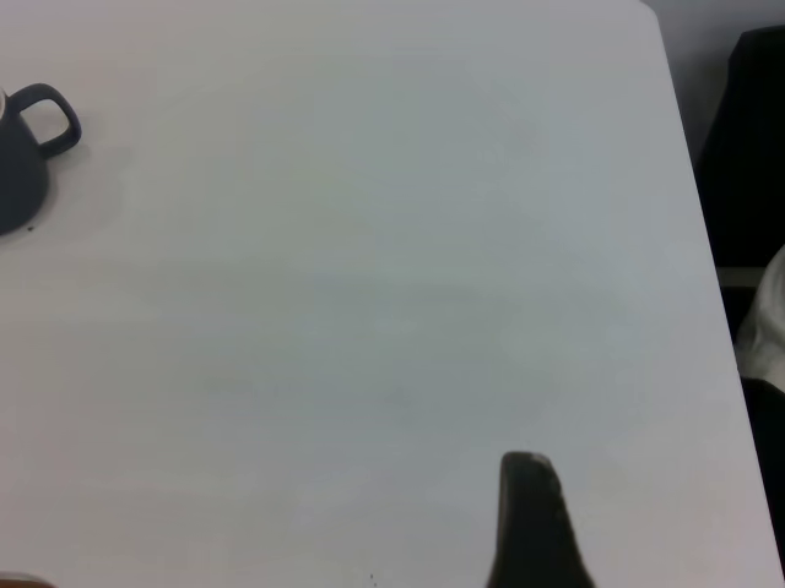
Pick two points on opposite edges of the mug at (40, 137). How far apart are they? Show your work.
Real span ≈ 8.7 cm
Edges: (40, 83), (40, 207)
Apparent span = 207 - 83 = 124 px
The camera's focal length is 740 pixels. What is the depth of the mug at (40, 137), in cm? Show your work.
Distance = focal length · real span / apparent span = 740 · 8.7 / 124 = 51.9 cm
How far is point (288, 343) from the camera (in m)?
0.511
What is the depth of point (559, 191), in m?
0.592
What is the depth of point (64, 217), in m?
0.553
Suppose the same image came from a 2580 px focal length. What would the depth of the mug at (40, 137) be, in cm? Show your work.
Distance = focal length · real span / apparent span = 2580 · 8.7 / 124 = 181.0 cm
